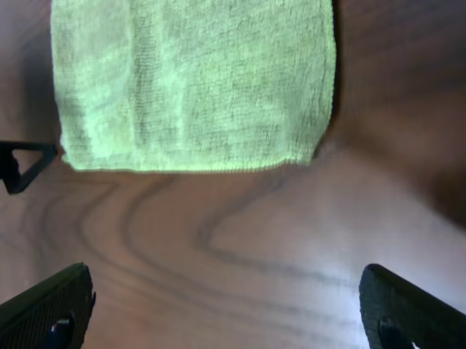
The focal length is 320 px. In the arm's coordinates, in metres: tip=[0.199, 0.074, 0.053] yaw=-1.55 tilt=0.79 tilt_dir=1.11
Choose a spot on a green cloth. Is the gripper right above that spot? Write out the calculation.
Green cloth: at (193, 78)
Where the gripper would land: (322, 238)
Gap right in the image ≈ -0.079 m
Gap up in the image ≈ 0.083 m
Image right, in the arm's axes = (cos(yaw), sin(yaw)) = (cos(-1.55), sin(-1.55)) = (0.021, -1.000)
Image up, in the arm's axes = (-sin(yaw), cos(yaw)) = (1.000, 0.021)
Move = gap right * image right + gap up * image up = -0.079 * (0.021, -1.000) + 0.083 * (1.000, 0.021) = (0.081, 0.081) m
Target = tip + move = (0.199, 0.074) + (0.081, 0.081) = (0.280, 0.155) m
Distance to move = sqrt(0.081^2 + 0.081^2) = 0.115 m
Lined up (within 0.02 m)? 0.115 >= 0.02, so no
